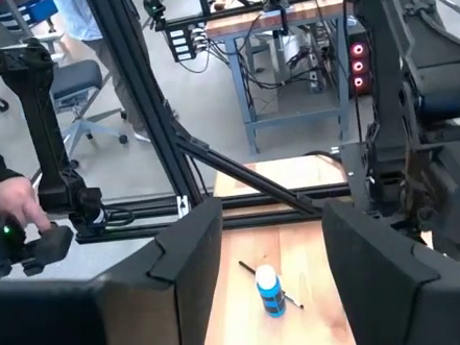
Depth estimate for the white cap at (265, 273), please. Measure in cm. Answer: 48.0
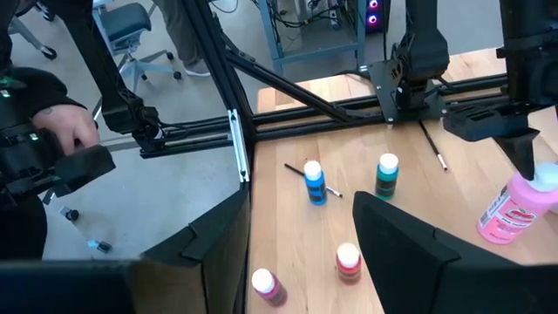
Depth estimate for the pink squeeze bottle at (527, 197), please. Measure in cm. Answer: 32.7
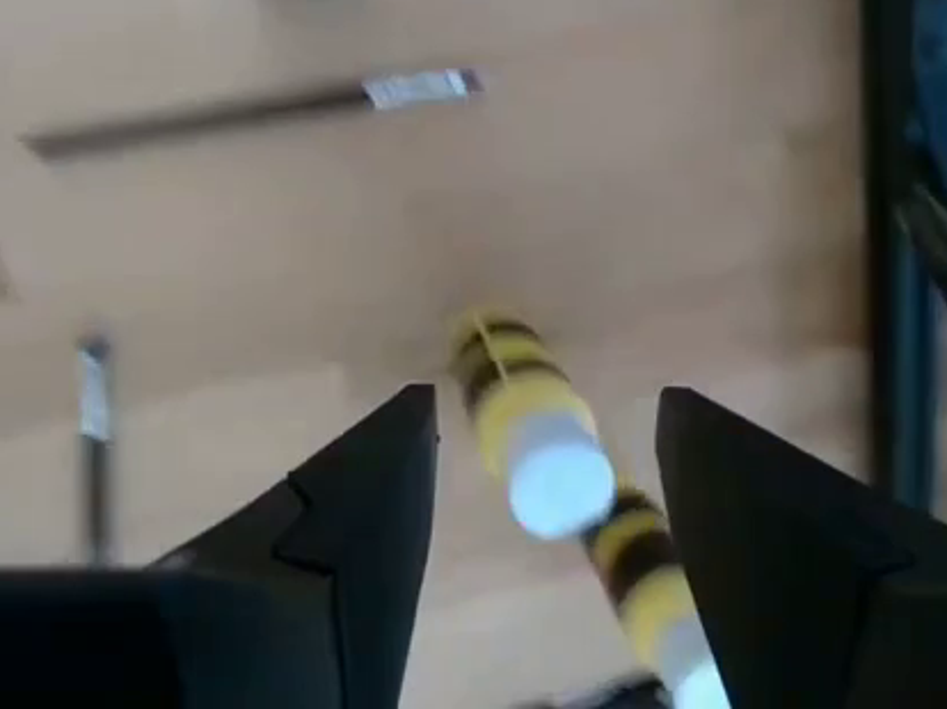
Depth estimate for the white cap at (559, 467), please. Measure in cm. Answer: 18.6
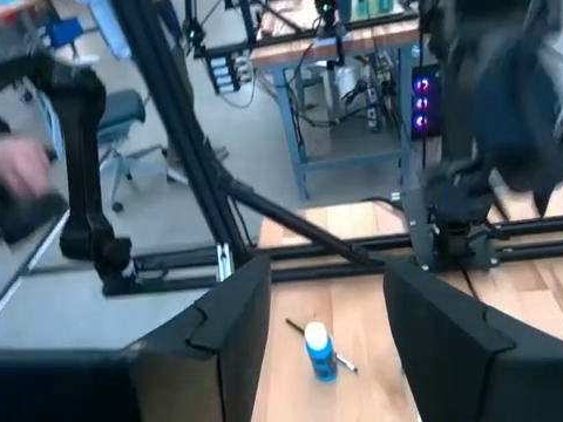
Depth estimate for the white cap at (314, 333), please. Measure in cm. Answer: 48.1
